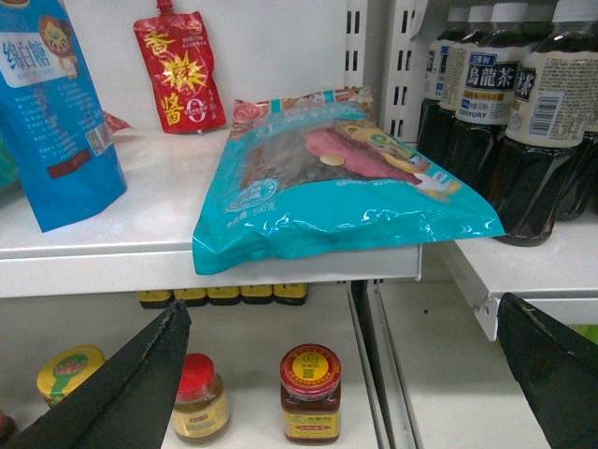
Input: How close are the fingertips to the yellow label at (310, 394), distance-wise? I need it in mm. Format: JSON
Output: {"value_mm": 347}
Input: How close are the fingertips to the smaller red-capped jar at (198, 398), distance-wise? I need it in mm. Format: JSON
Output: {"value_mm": 381}
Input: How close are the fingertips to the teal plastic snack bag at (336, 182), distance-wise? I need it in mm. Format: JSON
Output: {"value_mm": 184}
